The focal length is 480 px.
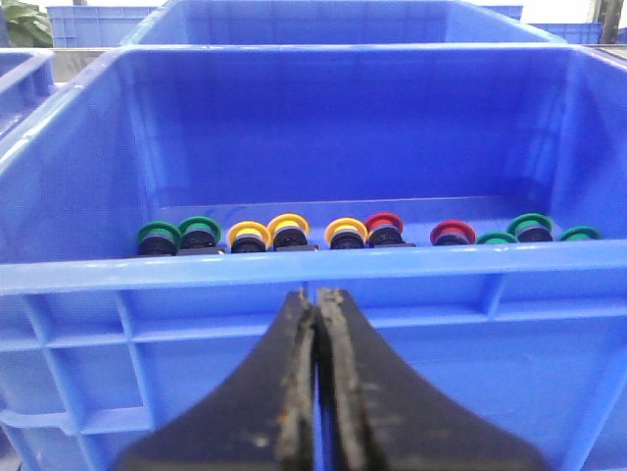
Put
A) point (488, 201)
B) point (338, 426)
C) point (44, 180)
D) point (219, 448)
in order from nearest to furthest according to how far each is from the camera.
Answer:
point (219, 448) → point (338, 426) → point (44, 180) → point (488, 201)

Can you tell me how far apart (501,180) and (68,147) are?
406mm

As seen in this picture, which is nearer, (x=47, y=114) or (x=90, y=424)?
(x=90, y=424)

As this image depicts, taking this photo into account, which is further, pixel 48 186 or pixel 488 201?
pixel 488 201

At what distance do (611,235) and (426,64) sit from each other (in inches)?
8.42

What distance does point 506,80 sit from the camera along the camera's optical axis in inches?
17.87

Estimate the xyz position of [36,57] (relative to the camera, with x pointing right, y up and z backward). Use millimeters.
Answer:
(-220, 126, -387)

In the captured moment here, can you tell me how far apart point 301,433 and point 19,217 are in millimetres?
222

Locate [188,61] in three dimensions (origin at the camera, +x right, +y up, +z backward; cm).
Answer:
(-10.7, 13.2, -41.5)

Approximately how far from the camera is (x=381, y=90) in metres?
0.445

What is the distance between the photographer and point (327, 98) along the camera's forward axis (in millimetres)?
444

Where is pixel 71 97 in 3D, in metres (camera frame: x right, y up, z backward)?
(-0.152, 0.074, -0.304)

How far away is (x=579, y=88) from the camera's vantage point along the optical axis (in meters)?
0.433

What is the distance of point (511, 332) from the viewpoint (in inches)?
7.54

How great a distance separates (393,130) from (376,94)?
0.040 m

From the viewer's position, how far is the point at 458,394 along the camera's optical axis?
0.211 metres

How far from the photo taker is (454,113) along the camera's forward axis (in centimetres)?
46.5

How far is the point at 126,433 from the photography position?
20.5 centimetres

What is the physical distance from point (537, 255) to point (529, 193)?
371mm

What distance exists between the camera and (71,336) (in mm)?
170

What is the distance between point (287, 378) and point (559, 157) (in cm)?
46.9

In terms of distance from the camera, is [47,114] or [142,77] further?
[142,77]

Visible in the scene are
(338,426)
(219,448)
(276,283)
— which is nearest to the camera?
(219,448)
